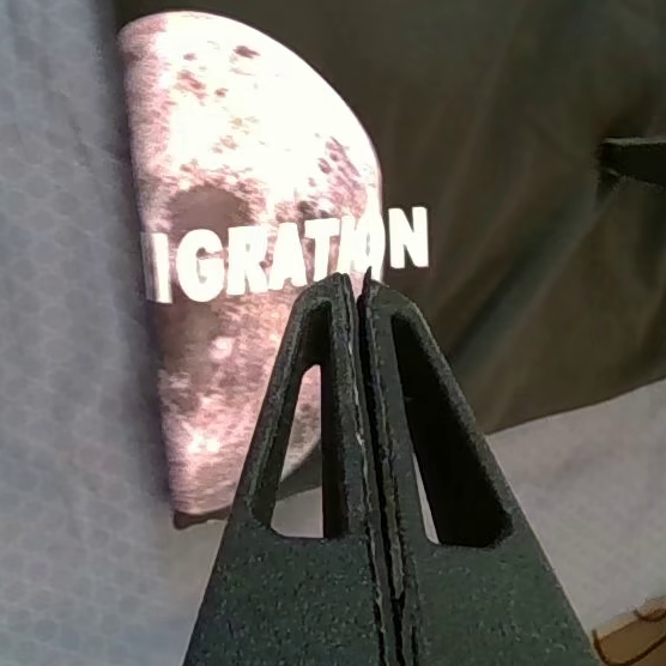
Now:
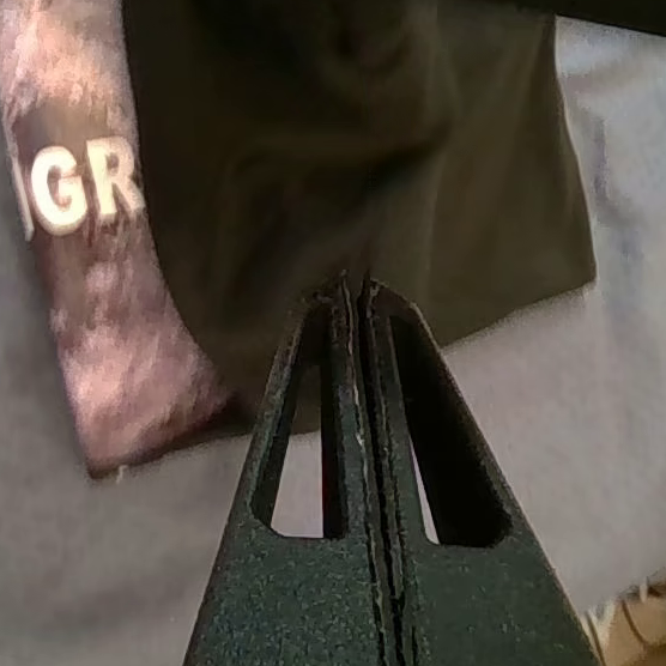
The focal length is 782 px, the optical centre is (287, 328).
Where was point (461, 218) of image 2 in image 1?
[529, 284]
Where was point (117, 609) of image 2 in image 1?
[181, 631]
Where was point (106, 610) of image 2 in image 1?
[171, 632]
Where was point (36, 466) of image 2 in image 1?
[121, 508]
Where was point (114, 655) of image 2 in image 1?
out of view
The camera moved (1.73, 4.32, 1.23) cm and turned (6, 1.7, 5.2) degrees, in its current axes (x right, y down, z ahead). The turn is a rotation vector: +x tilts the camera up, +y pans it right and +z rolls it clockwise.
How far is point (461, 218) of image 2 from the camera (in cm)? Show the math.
Same point in image 1: (529, 284)
Lens distortion: small
Without the rotation = (529, 284) rotated by (-6, -1.7, -5.2) degrees = (502, 345)
Parallax in y = 345 - 218 = 127 px
Pixels from centre = 345 - 328 = 17 px
Depth = (focal length * move down - pixels from centre * move ahead) / parallax = (782 * 4.32 - 17 * 1.23) / 127 = (3378.24 - 20.91) / 127 = 3357.33 / 127 = 26.4 cm
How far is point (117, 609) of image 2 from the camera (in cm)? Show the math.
Same point in image 1: (181, 631)
Lens distortion: small
Without the rotation = (181, 631) rotated by (-6, -1.7, -5.2) degrees = (185, 741)
Parallax in y = 741 - 609 = 132 px
Pixels from centre = 741 - 328 = 413 px
Depth = (focal length * move down - pixels from centre * move ahead) / parallax = (782 * 4.32 - 413 * 1.23) / 132 = (3378.24 - 507.99) / 132 = 2870.25 / 132 = 21.7 cm
